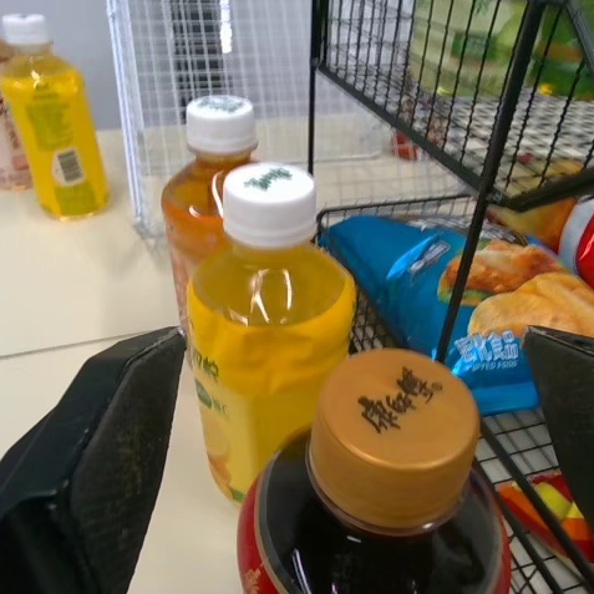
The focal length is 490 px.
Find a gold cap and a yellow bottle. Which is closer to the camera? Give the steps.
Gold cap: at (394, 437), depth: about 7.7 cm
Yellow bottle: at (42, 89), depth: about 37.0 cm
Compare the depths: 7.7 < 37.0
Closer to the camera: gold cap
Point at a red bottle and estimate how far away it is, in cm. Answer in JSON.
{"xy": [371, 503], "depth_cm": 7.8}
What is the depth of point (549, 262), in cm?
26.2
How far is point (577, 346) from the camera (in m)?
0.083
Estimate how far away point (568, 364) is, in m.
0.084
